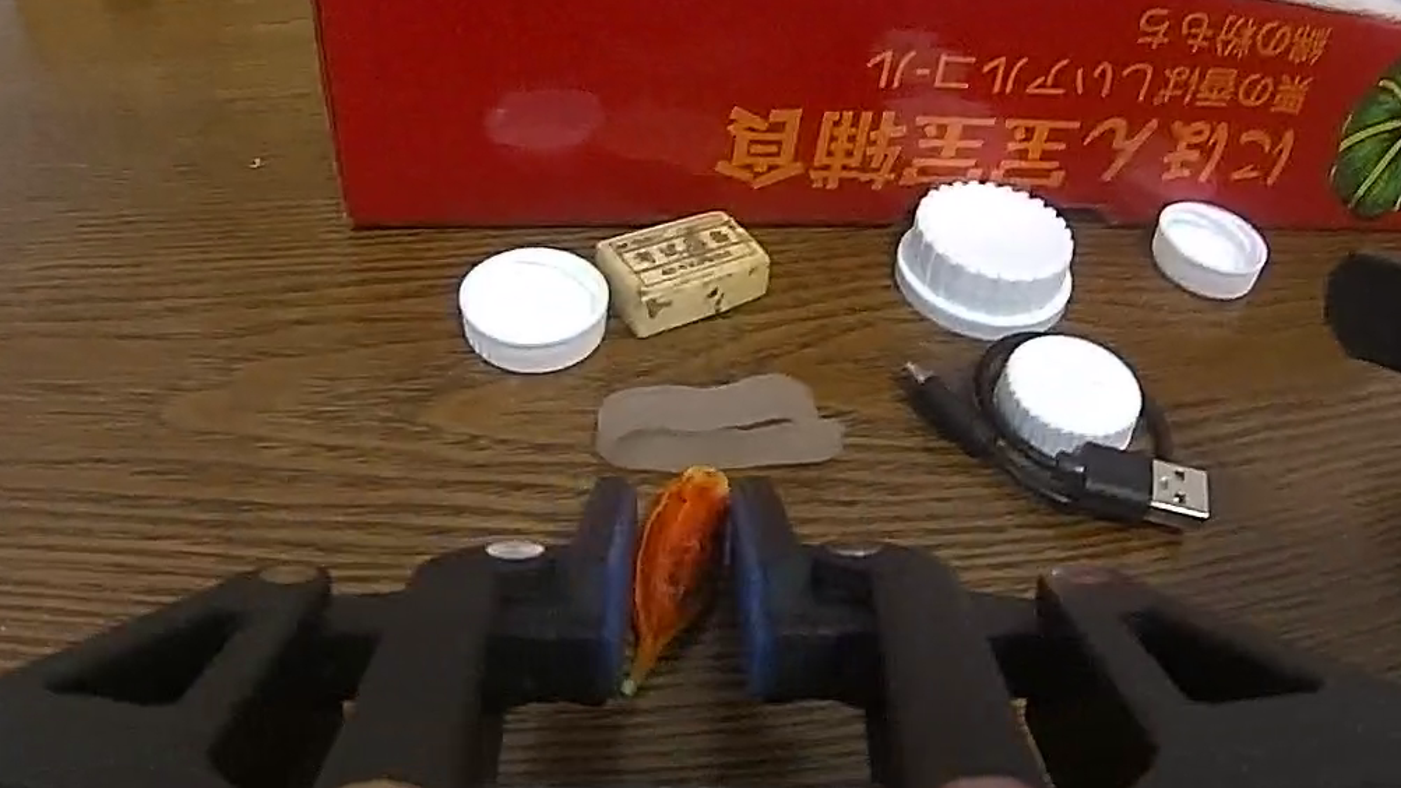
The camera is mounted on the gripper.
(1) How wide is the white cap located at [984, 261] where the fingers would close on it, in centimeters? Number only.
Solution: 4
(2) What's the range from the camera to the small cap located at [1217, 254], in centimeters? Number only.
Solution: 24
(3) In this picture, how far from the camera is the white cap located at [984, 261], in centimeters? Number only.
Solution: 22
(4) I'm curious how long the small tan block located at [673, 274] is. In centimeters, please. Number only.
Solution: 3
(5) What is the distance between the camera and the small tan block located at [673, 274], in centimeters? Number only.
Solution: 21
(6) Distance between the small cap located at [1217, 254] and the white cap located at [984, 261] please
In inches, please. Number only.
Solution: 3
